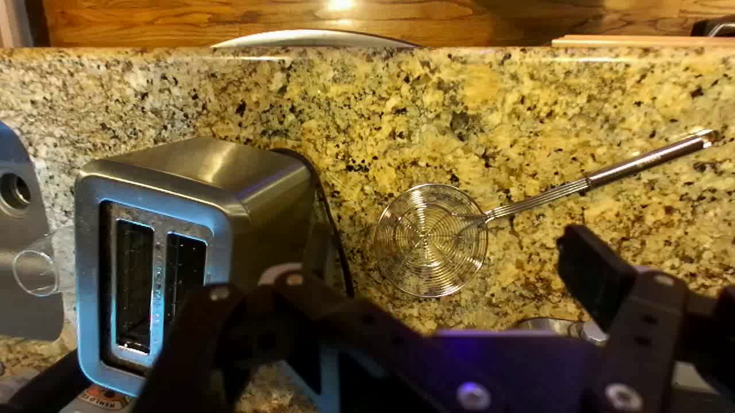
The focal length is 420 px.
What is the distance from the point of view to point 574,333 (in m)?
0.526

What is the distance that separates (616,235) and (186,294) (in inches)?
19.79

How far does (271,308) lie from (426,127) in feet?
1.457

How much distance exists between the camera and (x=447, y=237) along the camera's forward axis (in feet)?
1.844

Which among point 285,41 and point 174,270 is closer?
point 174,270

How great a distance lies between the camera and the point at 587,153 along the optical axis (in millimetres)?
496

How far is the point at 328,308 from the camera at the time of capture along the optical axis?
0.098 meters

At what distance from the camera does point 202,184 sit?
1.339 ft

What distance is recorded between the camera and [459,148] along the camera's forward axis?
525mm

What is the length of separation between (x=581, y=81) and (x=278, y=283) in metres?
0.474

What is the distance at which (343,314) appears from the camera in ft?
0.307

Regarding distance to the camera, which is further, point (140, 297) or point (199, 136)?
point (199, 136)

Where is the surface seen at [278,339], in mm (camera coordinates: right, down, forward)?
(-25, 36, 116)

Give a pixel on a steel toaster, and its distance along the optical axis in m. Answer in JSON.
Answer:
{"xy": [270, 172], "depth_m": 0.493}

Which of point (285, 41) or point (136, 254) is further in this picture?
point (285, 41)

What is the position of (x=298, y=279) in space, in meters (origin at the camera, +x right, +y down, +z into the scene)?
(-0.019, 0.020, 0.115)

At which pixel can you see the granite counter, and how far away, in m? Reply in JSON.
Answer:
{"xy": [517, 104], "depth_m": 0.495}

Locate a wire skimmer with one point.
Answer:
(431, 241)

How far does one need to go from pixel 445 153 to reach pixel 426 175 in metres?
0.038

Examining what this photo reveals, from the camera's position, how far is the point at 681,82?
45.5cm
